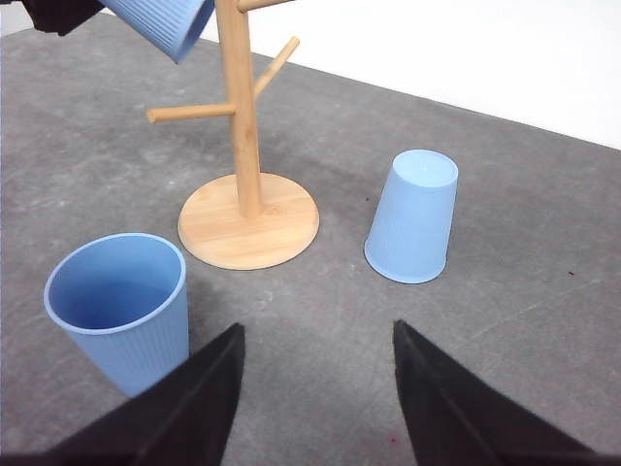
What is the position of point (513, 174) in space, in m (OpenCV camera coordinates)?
(0.250, -0.074, 0.566)

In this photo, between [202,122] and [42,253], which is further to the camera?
[202,122]

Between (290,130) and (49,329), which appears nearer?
(49,329)

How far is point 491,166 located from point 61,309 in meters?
0.508

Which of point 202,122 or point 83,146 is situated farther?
point 202,122

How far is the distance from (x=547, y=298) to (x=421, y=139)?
11.42 inches

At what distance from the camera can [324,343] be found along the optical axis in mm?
374

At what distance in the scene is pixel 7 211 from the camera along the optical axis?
479 millimetres

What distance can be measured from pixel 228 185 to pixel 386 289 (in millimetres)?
217

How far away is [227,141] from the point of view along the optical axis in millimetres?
600

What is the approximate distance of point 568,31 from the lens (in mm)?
575

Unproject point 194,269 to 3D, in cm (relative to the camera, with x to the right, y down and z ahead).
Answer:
(-12.2, 3.7, 42.9)

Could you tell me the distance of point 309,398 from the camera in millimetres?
338

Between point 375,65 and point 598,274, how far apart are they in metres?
0.470

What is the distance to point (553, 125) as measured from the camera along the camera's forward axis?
650 mm

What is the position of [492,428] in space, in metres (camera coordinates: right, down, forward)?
(0.029, 0.033, 0.074)

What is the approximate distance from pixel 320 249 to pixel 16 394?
0.282 metres

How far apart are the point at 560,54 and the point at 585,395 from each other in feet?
1.502

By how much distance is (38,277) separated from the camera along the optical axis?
416mm

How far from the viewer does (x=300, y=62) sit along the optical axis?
79.9cm

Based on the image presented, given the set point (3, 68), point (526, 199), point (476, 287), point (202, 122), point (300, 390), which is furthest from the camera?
point (3, 68)

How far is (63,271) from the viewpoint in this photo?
0.288 meters

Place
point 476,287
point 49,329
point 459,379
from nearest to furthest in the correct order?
point 459,379 < point 49,329 < point 476,287
